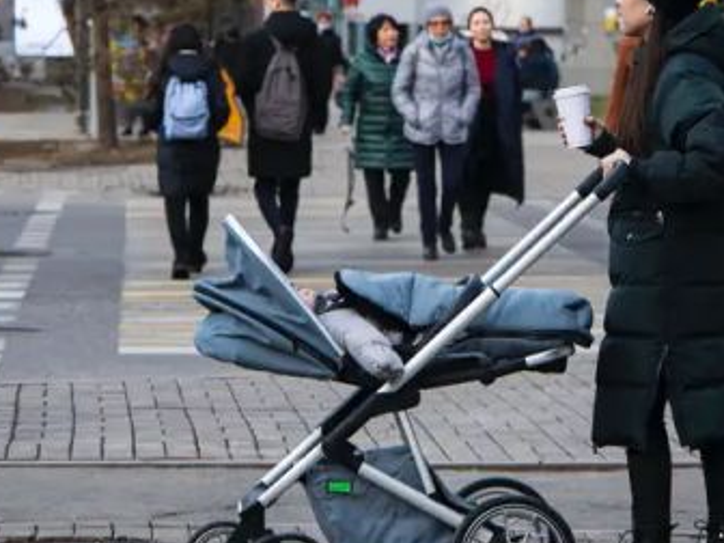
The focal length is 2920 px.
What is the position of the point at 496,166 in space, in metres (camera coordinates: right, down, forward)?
(0.97, -0.76, 21.12)

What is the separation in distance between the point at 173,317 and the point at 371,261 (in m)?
4.18

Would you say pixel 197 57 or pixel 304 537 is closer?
pixel 304 537

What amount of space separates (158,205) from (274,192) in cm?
770

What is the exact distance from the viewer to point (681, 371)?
787cm

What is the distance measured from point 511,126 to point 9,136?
22.2 meters

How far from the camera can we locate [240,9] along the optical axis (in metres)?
59.1

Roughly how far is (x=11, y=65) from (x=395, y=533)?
55021 millimetres

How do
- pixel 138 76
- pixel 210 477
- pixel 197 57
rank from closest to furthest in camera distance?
pixel 210 477 < pixel 197 57 < pixel 138 76

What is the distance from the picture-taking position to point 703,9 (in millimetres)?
8071

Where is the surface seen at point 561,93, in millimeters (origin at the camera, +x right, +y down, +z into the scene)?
(519, -463, 7597)

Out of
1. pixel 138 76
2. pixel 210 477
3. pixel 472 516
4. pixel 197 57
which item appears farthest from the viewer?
pixel 138 76

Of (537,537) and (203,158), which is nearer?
(537,537)

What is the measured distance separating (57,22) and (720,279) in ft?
177

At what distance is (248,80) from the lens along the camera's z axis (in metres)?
18.8

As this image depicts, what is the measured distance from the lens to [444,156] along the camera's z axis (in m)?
20.4

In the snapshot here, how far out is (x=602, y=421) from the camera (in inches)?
314

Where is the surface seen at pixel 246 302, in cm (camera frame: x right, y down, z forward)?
(-31, 8, 774)

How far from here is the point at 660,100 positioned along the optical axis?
7.96 m

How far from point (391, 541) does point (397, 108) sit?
12709 millimetres

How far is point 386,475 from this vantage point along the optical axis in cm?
789

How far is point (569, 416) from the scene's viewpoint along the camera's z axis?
12.1m

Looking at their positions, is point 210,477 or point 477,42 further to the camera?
point 477,42
